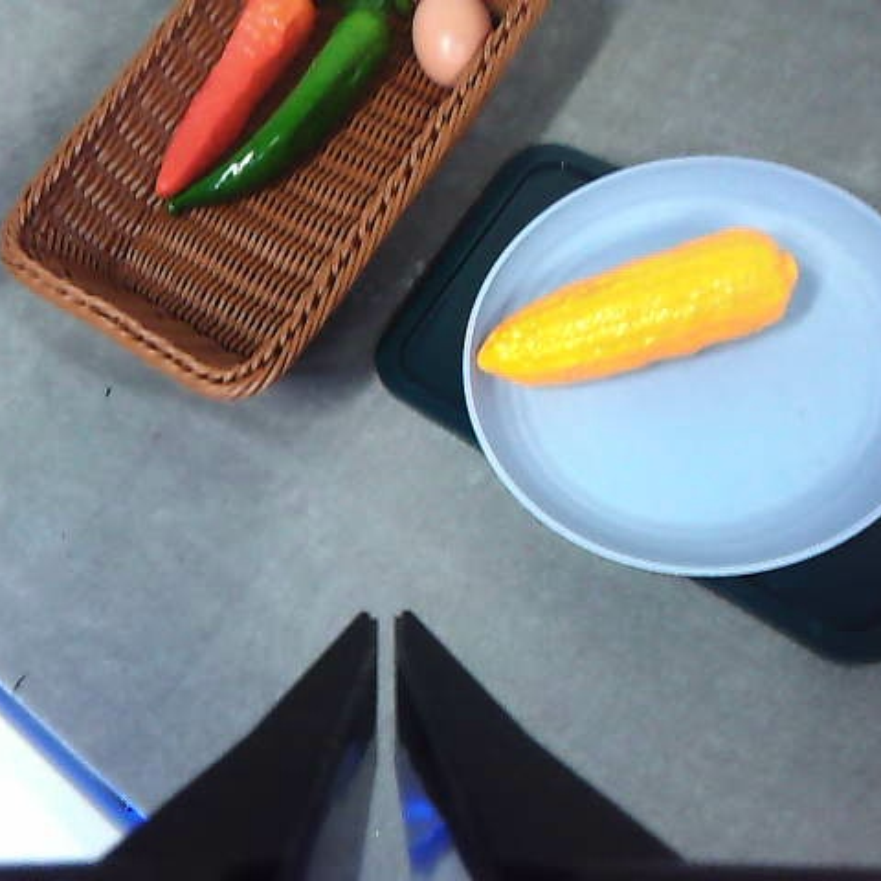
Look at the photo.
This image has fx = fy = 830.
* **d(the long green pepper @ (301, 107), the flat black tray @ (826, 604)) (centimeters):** 35.5
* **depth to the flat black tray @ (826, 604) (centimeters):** 33.9
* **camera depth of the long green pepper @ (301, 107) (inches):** 17.9
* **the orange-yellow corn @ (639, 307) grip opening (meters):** 0.044
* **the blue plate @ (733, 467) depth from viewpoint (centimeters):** 36.2
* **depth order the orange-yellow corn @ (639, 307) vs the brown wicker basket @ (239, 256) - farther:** brown wicker basket
